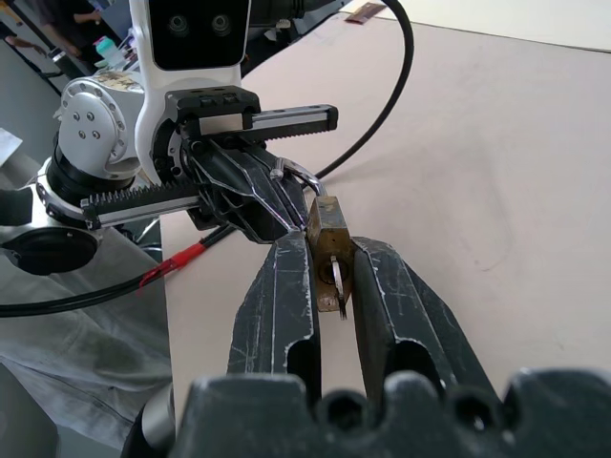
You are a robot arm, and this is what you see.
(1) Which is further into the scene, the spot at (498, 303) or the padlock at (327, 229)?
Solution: the spot at (498, 303)
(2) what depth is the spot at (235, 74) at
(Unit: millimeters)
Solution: approximately 181 millimeters
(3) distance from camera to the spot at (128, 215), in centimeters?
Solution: approximately 16.5 centimeters
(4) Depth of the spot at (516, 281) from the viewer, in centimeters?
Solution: approximately 18.6 centimeters
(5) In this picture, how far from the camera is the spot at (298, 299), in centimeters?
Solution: approximately 6.7 centimeters
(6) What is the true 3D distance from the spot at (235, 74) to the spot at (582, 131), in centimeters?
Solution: approximately 21.1 centimeters
